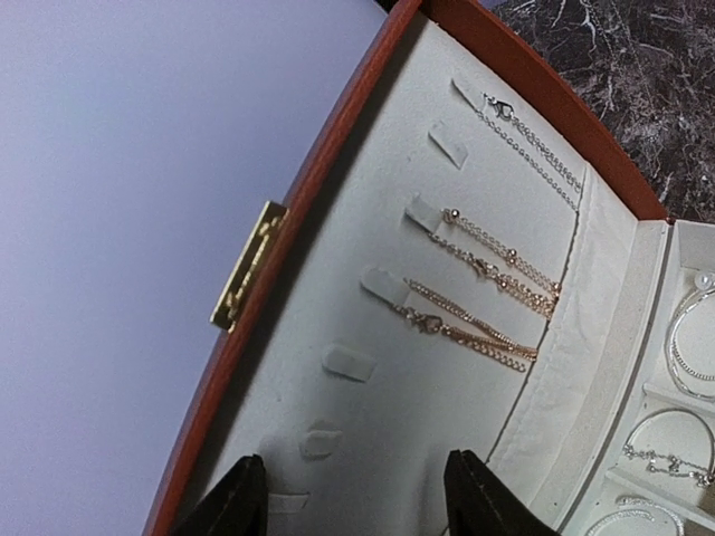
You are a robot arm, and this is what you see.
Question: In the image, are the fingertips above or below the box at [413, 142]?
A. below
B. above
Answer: A

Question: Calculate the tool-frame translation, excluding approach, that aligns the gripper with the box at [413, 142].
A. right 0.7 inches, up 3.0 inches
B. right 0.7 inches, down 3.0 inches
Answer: A

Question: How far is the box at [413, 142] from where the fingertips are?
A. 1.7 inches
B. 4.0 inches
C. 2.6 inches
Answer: B

